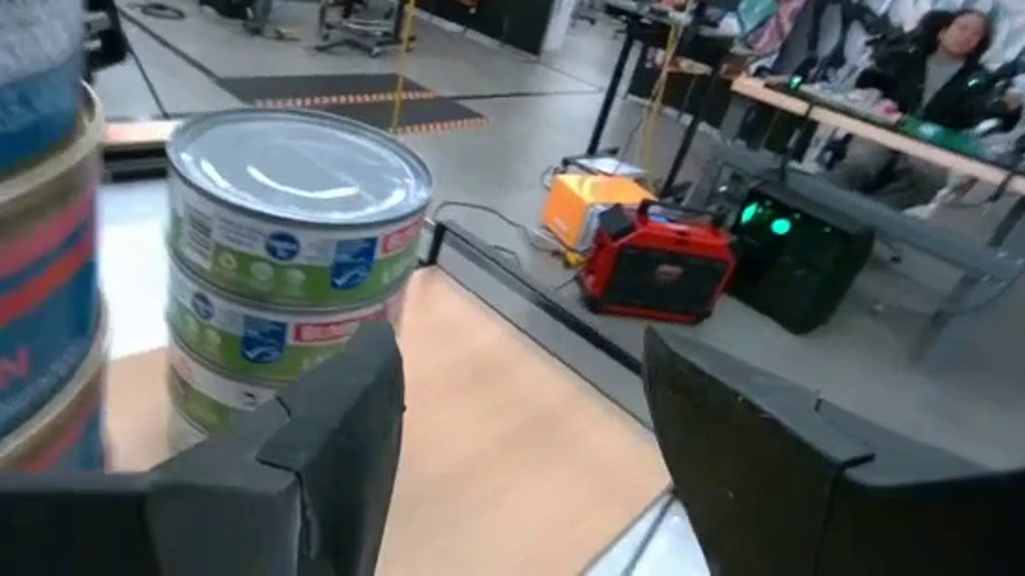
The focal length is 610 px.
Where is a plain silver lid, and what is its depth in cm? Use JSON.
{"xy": [300, 165], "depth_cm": 19.9}
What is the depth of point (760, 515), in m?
0.069
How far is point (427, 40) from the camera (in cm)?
589.0
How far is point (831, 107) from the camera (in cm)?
258.0
